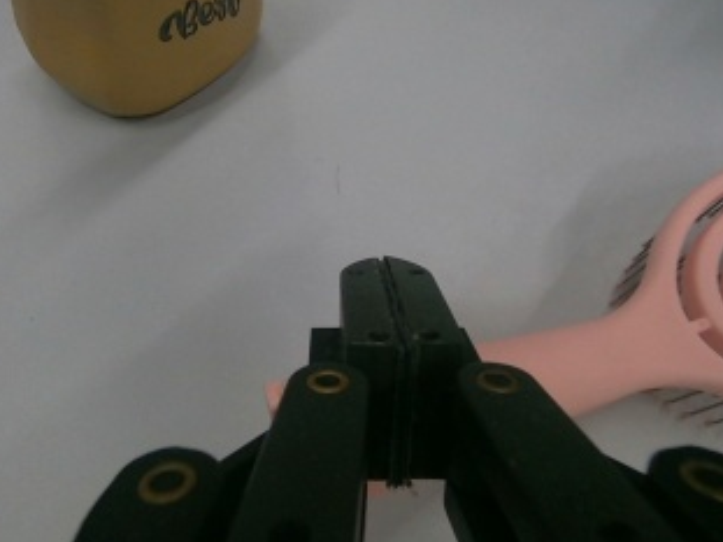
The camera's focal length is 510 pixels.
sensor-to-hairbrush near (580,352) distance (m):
0.13
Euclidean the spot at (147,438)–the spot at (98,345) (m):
0.03
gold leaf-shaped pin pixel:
No gold leaf-shaped pin in this image.
